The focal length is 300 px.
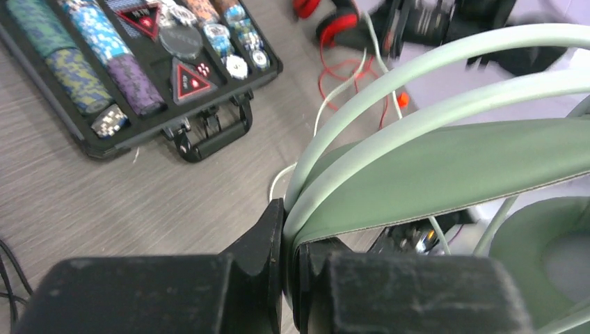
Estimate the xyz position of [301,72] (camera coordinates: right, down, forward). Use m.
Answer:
(0.014, -0.199, 0.623)

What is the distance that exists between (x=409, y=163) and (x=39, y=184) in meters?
0.422

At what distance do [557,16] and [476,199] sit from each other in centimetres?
74.5

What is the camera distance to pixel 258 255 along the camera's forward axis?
0.239ft

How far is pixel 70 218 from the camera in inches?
14.02

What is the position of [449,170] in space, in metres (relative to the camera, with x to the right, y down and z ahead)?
(0.045, 0.000, 0.087)

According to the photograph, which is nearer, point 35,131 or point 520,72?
point 35,131

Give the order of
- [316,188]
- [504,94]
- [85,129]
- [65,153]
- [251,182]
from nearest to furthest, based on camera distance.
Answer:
[504,94] → [316,188] → [85,129] → [65,153] → [251,182]

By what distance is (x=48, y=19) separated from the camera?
1.113ft

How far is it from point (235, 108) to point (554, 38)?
0.475m

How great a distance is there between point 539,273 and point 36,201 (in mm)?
469

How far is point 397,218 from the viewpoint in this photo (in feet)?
0.283

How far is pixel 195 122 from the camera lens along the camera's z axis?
46.1 centimetres

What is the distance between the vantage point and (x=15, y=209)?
1.087 ft

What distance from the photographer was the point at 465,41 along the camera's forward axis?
3.26 inches

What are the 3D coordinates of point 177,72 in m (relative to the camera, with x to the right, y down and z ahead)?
(-0.167, -0.136, 0.424)

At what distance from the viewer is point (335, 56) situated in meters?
0.694

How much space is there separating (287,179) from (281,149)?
0.179 ft

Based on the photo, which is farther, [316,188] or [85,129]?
[85,129]

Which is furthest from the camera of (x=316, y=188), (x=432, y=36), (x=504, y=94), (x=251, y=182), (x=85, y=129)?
(x=251, y=182)

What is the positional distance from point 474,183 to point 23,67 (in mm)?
497

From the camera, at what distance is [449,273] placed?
33mm

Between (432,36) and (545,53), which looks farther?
(432,36)
